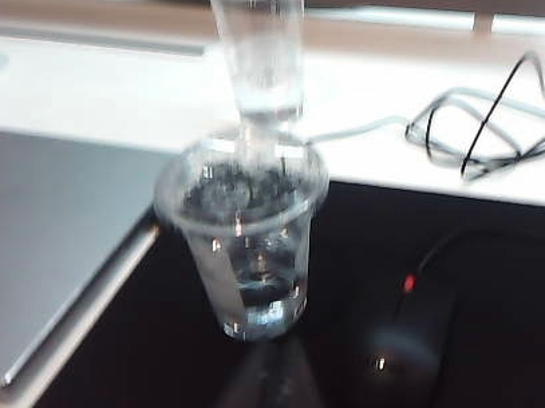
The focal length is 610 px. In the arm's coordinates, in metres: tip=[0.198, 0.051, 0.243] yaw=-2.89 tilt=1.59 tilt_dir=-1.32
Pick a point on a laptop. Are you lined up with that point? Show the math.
Laptop: at (16, 217)
Going straight down, the gripper lands: below the picture
Gap right in the picture ~ -0.239 m
Gap up in the picture ~ 0.291 m
Picture right, in the arm's axes = (cos(yaw), sin(yaw)) = (cos(-2.89), sin(-2.89)) = (-0.969, -0.249)
Picture up, in the arm's axes = (-sin(yaw), cos(yaw)) = (0.249, -0.969)
Move = gap right * picture right + gap up * picture up = -0.239 * (-0.969, -0.249) + 0.291 * (0.249, -0.969) = (0.304, -0.222) m
Target = tip + move = (0.198, 0.051) + (0.304, -0.222) = (0.502, -0.171) m
Length of the move = sqrt(0.304**2 + (-0.222)**2) = 0.376 m
Lined up (within 0.02 m)? 0.376 >= 0.02, so no
